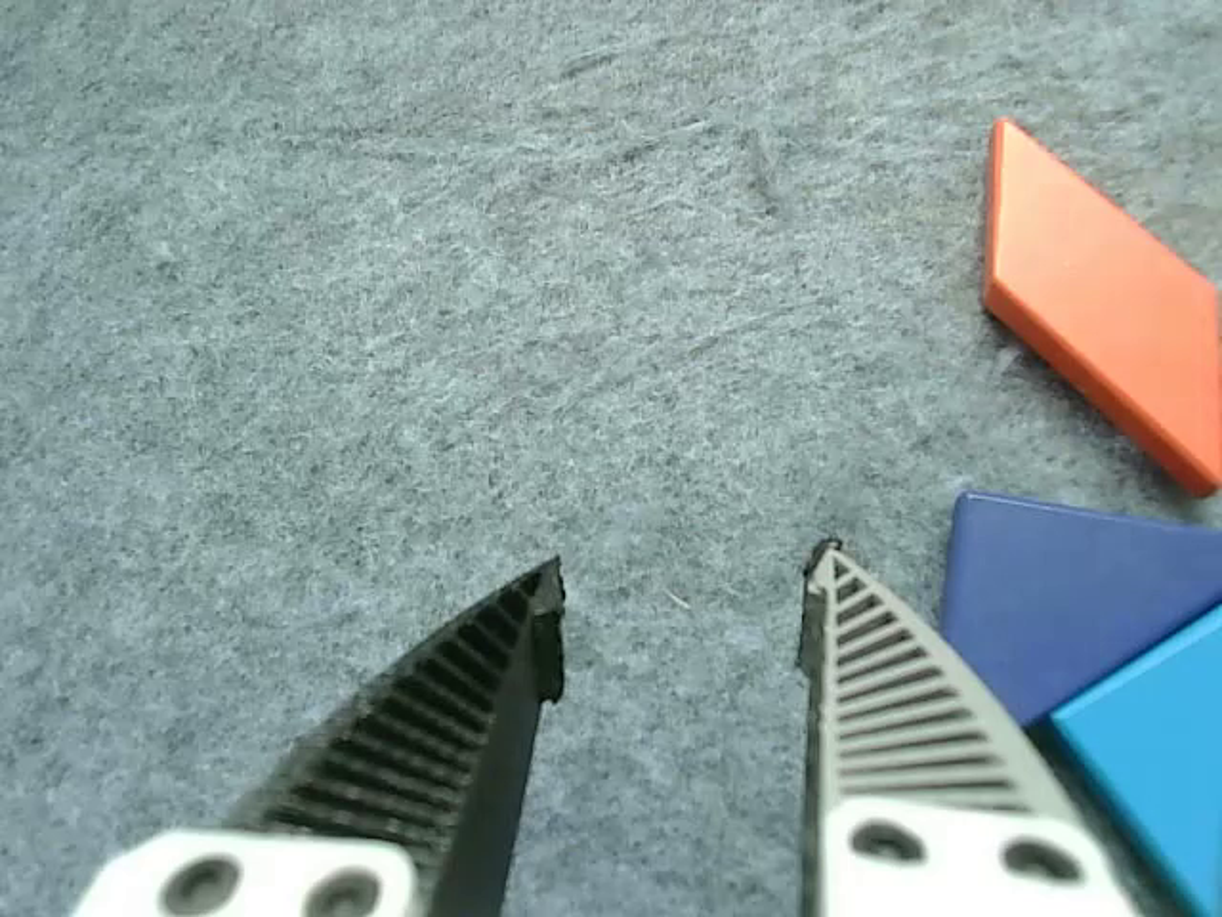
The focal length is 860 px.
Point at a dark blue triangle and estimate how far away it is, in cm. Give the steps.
Location: (1058, 593)
Edge pixels: (1064, 702), (1094, 513)
Size in the image = √((1094 - 1064)² + (702 - 513)²) = 191 px
Physical size ≈ 2.9 cm
Depth = focal length · physical size / size in the image = 860 · 2.9 / 191 = 13.1 cm
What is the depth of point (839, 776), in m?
0.088
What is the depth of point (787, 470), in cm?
15.7
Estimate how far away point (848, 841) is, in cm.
7.6
